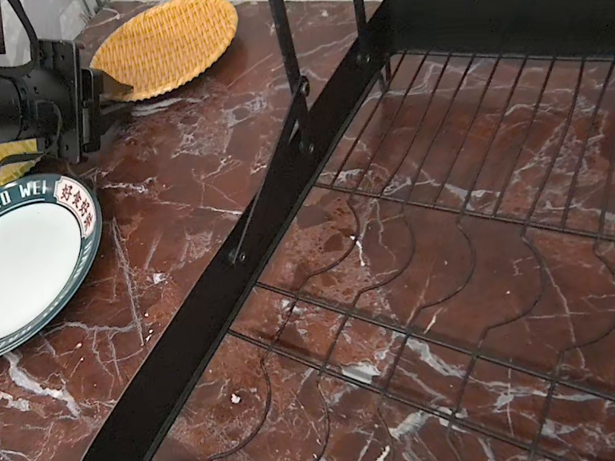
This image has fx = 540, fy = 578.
The Euclidean distance from the surface at (331, 9) to the surface at (521, 370) measures 418 millimeters.
The depth at the surface at (571, 212) is 389 millimeters.
Seen from the camera, the surface at (331, 9) lies at a depth of 611 millimeters.
